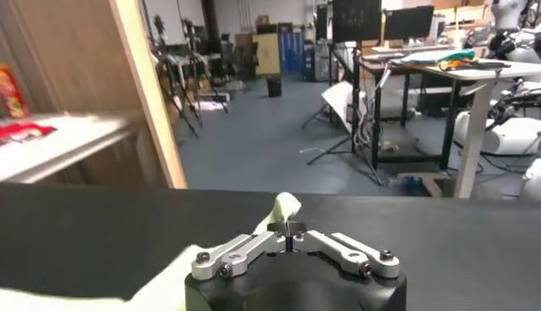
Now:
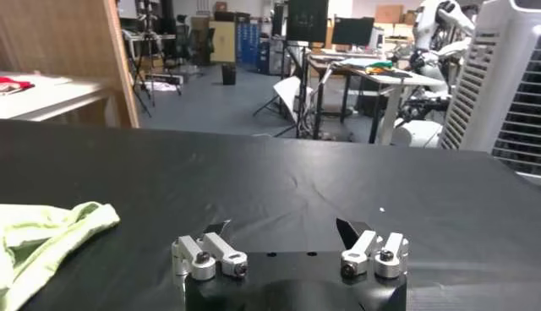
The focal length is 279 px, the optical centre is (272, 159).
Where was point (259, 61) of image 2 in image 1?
[305, 68]
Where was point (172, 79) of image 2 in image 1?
[218, 98]
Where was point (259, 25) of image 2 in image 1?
[302, 32]
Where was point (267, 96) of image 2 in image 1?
[315, 106]
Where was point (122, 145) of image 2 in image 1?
[103, 226]
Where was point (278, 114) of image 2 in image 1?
[329, 124]
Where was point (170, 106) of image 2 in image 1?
[217, 125]
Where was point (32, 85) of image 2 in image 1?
[55, 129]
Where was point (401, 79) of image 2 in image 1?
[495, 72]
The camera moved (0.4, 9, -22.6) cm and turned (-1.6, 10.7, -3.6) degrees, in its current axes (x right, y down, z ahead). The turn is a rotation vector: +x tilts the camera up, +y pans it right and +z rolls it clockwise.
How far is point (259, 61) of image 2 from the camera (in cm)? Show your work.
Match in image 1: (305, 68)
Lens distortion: small
Without the rotation = (305, 68) rotated by (1.6, -10.7, 3.6) degrees = (259, 61)
Disparity in x = 259 − 259 = 0 px, too small to triangulate
Estimated depth ≈ 659.6 cm
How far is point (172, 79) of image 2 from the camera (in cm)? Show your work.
Match in image 1: (218, 98)
Lens distortion: small
Without the rotation = (218, 98) rotated by (1.6, -10.7, 3.6) degrees = (165, 81)
Disparity in x = 165 − 172 = -7 px, too small to triangulate
Estimated depth ≈ 477.5 cm
